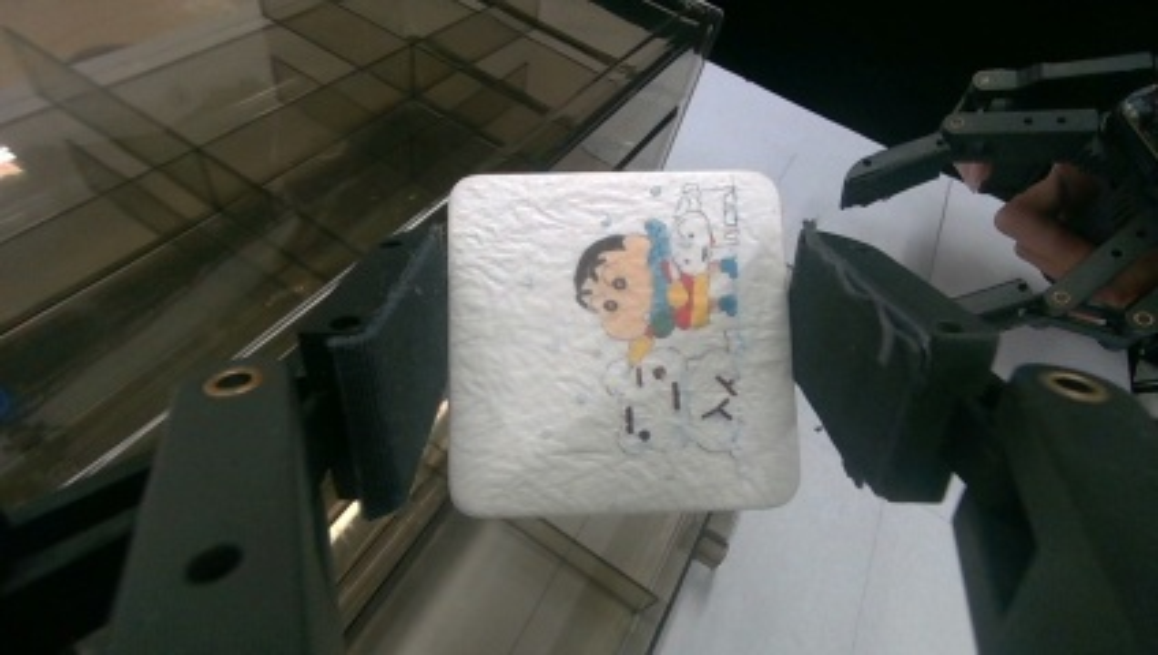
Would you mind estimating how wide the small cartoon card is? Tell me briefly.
54 millimeters, roughly.

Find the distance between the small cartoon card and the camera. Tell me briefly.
It's about 92 millimeters away.

